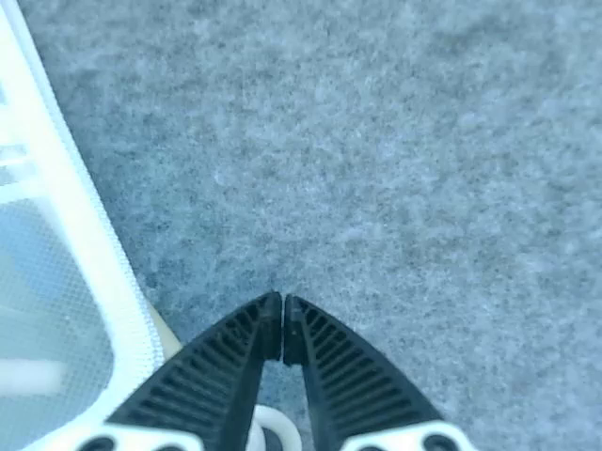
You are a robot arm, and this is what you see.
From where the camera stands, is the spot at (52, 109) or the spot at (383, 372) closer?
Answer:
the spot at (383, 372)
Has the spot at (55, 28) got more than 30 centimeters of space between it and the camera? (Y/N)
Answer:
N
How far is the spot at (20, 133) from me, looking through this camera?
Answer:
17.7 centimeters
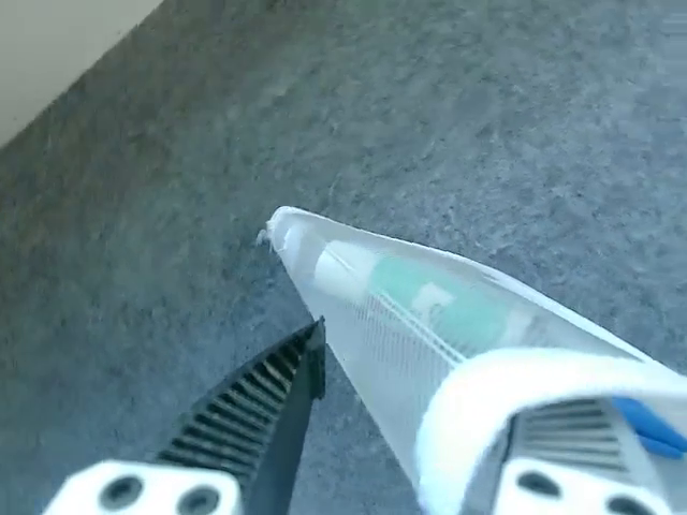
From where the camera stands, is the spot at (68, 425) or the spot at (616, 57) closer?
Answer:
the spot at (616, 57)
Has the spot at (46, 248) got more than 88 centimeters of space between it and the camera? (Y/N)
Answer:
N
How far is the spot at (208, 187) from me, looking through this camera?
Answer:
36.2 centimeters
